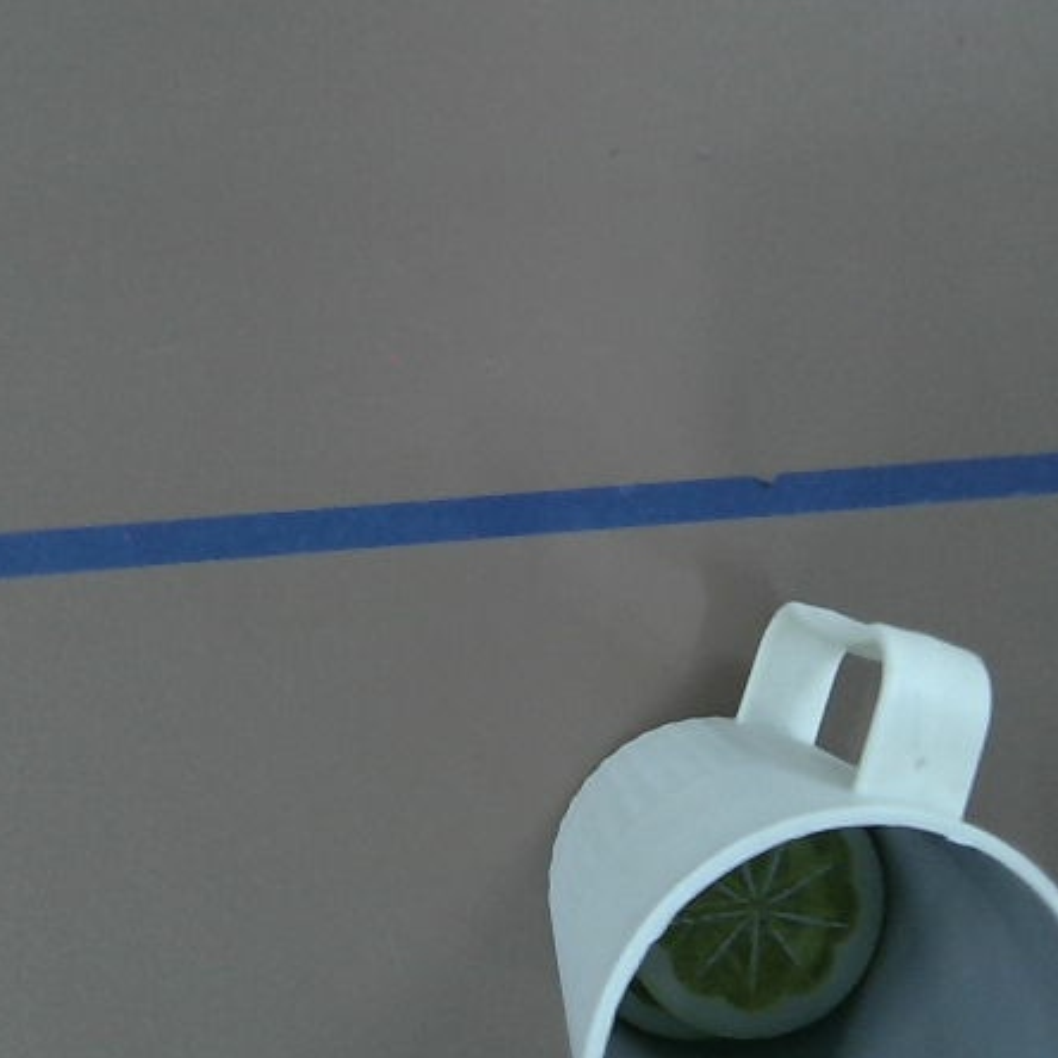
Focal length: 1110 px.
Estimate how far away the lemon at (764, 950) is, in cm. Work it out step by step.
Physical size ≈ 5.9 cm
Edge pixels: (623, 1021), (885, 890)
Size in pixels = √((885 - 623)² + (1021 - 890)²) = 293 px
Distance from the camera = focal length × physical size / size in pixels = 1110 × 5.9 / 293 = 22.4 cm
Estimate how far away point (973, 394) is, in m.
0.252
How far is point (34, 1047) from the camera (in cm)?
24.1
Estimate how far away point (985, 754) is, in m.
0.254
